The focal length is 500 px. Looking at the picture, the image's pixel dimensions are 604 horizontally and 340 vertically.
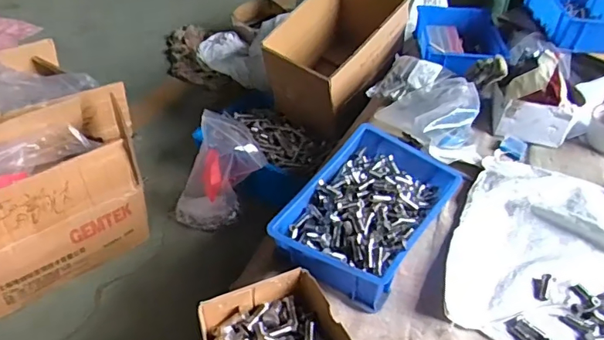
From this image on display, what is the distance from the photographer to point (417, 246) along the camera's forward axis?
74.8cm

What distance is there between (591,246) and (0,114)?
3.791ft

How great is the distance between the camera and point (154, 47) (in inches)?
74.57

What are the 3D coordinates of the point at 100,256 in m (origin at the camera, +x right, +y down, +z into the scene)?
(-0.423, 0.182, 1.046)

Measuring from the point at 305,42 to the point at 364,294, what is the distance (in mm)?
809

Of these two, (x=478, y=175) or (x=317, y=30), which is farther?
(x=317, y=30)

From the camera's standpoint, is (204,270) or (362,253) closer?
(362,253)

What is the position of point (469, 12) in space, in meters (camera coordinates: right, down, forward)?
(0.431, -0.405, 1.286)

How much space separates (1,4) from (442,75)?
2.066 m

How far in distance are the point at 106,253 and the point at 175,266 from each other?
0.488 feet

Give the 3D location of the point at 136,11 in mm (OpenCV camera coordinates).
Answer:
(-737, -706, 2221)

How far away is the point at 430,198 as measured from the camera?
73.0cm

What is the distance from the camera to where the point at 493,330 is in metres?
0.642

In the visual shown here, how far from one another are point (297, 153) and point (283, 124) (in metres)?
0.115

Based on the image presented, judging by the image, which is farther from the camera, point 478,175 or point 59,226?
point 59,226

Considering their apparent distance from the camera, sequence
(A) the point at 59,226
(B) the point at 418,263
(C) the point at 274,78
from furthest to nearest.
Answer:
(C) the point at 274,78 → (A) the point at 59,226 → (B) the point at 418,263

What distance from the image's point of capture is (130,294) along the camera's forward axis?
1029 mm

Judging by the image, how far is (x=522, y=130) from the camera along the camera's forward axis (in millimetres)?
929

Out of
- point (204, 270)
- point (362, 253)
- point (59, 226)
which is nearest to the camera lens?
point (362, 253)

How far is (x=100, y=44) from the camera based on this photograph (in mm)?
1966

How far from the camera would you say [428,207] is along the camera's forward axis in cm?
71.6

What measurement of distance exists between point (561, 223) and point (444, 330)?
0.915 feet

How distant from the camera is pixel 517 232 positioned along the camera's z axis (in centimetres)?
76.0
